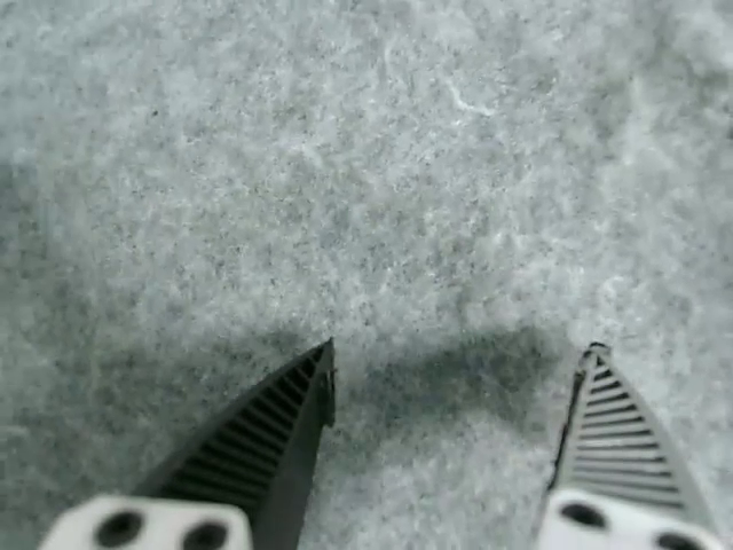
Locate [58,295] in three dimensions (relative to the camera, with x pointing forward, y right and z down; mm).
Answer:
(140, -83, 6)

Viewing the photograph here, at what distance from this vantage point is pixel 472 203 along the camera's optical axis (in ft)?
0.434

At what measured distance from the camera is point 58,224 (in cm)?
14.1

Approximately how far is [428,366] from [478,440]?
0.071ft

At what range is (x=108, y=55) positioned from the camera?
14.5 cm

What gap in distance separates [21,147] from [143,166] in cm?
3.7

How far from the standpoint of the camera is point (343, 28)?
0.139 meters

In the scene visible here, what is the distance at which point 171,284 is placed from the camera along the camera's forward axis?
0.137 metres

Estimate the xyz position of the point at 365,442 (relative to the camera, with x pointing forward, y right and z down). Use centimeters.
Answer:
(13.0, 0.0, 4.2)

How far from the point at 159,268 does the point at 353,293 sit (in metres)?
0.052

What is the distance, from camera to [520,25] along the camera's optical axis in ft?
0.444

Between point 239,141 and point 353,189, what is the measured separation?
3.4cm

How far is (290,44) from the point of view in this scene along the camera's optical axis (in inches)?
5.51

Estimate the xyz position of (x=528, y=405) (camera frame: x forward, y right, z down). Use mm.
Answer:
(128, 40, 32)

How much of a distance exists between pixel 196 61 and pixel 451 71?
0.069 metres

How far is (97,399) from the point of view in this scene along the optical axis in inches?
5.39

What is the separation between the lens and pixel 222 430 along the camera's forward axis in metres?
0.095

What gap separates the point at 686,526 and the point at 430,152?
96mm
